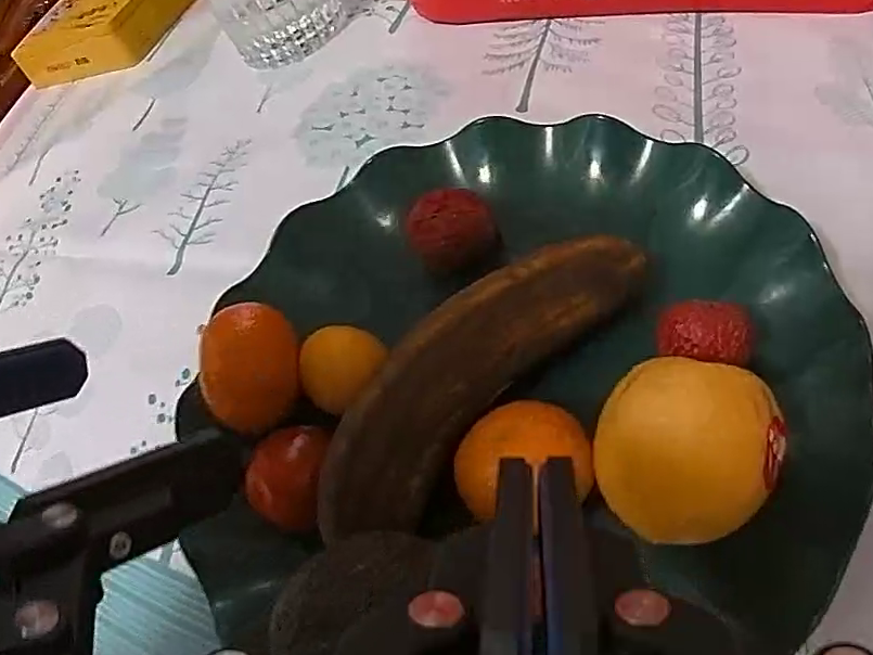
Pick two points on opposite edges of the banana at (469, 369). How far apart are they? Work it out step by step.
Physical size ~ 12.9 cm
Edge pixels: (319, 529), (596, 235)
Size in pixels = sqrt((596 - 319)**2 + (529 - 235)**2) = 404 px
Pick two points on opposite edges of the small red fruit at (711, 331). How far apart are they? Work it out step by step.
Physical size ~ 3.1 cm
Edge pixels: (658, 324), (753, 337)
Size in pixels = sqrt((753 - 658)**2 + (337 - 324)**2) = 96 px
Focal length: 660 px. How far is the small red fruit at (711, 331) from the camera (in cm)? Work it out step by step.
Distance = focal length * physical size / size in pixels = 660 * 3.1 / 96 = 21.3 cm
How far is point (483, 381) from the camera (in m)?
0.201
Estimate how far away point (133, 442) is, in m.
0.252
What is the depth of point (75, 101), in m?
0.444
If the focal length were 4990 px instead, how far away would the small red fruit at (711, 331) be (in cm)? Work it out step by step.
Distance = focal length * physical size / size in pixels = 4990 * 3.1 / 96 = 161.1 cm
